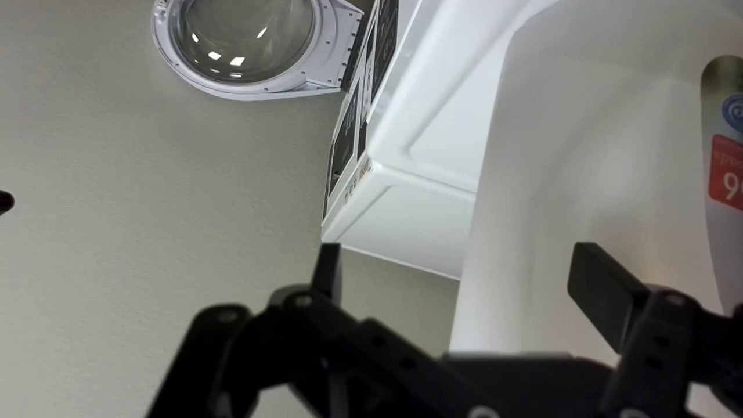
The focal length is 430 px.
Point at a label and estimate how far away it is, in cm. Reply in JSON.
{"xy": [726, 166], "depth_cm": 14.3}
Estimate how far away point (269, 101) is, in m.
1.261
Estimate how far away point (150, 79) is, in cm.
121.7
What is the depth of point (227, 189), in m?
1.197
